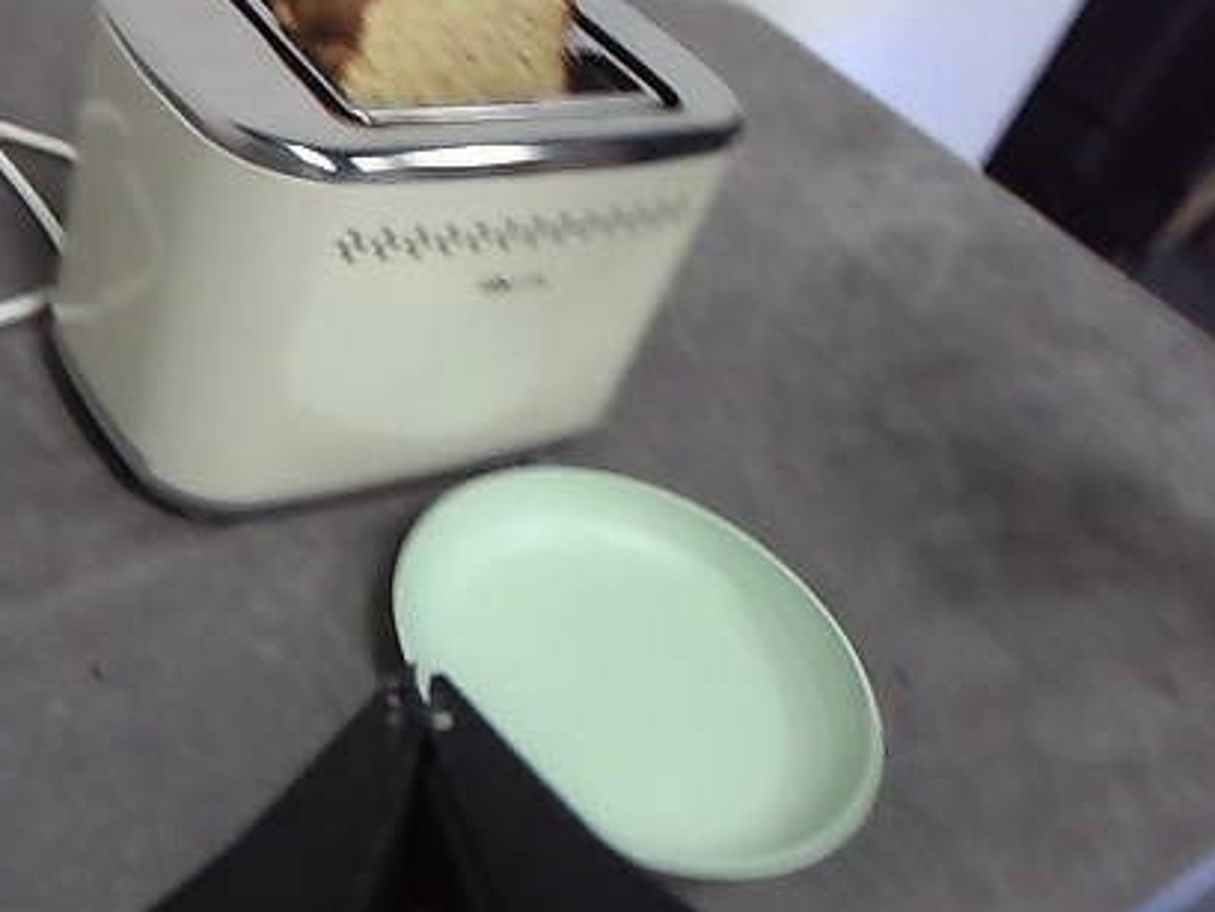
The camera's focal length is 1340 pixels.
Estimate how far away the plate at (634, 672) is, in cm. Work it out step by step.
Actual size ≈ 20.3 cm
Edges: (427, 515), (865, 821)
Size in the image = √((865 − 427)² + (821 − 515)²) = 534 px
Distance from the camera = focal length × actual size / size in the image = 1340 × 20.3 / 534 = 50.9 cm
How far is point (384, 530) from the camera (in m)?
0.571
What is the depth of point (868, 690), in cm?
55.2
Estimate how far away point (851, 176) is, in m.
0.977
